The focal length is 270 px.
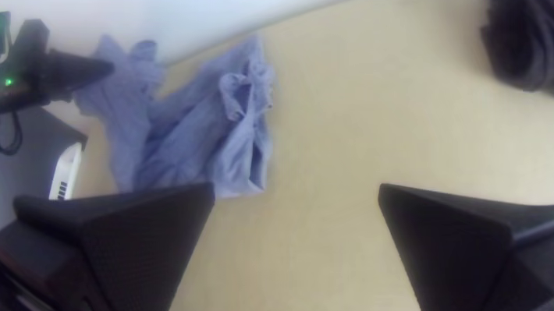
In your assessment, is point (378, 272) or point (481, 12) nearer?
point (378, 272)

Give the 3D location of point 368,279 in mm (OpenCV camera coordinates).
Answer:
(81, 117, 219)

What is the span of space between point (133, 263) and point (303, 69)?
0.337 meters

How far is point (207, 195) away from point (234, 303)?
0.749ft

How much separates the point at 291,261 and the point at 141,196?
22.1 cm

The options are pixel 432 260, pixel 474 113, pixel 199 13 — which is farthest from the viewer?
pixel 199 13

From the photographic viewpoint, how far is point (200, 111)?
384 millimetres

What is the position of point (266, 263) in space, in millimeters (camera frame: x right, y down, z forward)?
(-13, 117, 275)

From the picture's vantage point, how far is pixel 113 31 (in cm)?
59.2

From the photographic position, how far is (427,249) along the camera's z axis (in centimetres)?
7.0

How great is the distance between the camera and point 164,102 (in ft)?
1.541

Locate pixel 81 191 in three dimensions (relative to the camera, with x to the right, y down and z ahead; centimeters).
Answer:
(-53.9, 11.7, 59.1)

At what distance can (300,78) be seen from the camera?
35.1 centimetres

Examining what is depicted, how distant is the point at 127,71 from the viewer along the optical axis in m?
0.270

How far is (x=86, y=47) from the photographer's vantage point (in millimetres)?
650

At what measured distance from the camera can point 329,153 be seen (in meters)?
0.288

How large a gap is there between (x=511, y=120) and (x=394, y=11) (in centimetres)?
22.6

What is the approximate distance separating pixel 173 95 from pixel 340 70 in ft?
1.034

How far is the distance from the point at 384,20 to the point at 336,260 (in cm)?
31.4

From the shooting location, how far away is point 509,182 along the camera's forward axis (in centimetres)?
17.8

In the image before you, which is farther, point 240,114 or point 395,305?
point 240,114

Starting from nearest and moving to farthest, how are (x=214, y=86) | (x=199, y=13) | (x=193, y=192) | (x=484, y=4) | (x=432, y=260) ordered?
(x=432, y=260) → (x=193, y=192) → (x=484, y=4) → (x=214, y=86) → (x=199, y=13)

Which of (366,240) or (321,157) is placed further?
(321,157)
